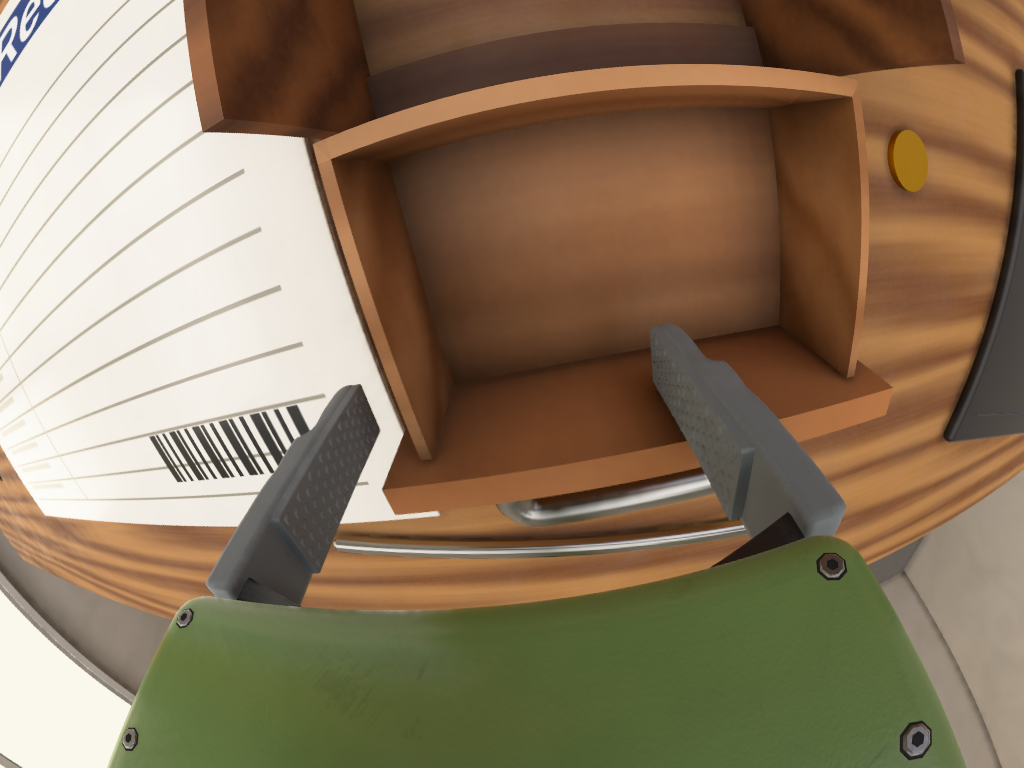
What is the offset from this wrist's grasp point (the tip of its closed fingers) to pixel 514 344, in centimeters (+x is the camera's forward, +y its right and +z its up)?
(2.7, 0.3, 1.6)

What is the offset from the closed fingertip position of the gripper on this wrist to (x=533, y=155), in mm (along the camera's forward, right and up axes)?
(-10, 10, 84)

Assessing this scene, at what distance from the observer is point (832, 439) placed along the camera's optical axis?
0.725 feet

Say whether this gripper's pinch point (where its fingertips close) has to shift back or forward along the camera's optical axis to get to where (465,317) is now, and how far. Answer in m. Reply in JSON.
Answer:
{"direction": "forward", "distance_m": 0.022}

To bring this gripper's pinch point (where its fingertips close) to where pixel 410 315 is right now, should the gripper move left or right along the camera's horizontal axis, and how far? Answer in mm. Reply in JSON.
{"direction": "left", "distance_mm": 33}

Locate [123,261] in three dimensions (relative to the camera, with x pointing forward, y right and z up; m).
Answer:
(0.165, -0.236, 0.074)

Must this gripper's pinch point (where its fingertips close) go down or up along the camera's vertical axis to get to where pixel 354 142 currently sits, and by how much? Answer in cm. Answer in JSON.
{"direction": "up", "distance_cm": 6.2}

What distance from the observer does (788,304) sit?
0.152 meters

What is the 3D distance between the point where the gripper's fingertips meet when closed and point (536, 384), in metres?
0.025

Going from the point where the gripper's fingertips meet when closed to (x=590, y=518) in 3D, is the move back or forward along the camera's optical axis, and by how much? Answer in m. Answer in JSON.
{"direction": "forward", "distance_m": 0.022}

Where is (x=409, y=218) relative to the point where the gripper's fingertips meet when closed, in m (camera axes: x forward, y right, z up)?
(0.002, -0.037, 0.064)

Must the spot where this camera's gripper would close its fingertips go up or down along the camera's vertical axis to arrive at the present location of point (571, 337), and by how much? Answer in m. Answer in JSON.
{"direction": "up", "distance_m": 0.019}

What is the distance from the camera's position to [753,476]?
0.076m

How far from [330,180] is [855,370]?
0.621 ft

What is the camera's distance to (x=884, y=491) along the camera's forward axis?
0.249 m

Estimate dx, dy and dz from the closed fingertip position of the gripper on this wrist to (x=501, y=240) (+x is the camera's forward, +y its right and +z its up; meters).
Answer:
(0.006, -0.002, 0.055)

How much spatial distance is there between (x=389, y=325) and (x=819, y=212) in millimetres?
155

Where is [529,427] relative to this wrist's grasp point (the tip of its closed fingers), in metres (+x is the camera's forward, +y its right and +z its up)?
(-0.004, 0.008, -0.015)

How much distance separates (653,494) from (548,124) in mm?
151

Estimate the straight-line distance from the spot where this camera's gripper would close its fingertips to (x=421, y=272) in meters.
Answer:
0.057
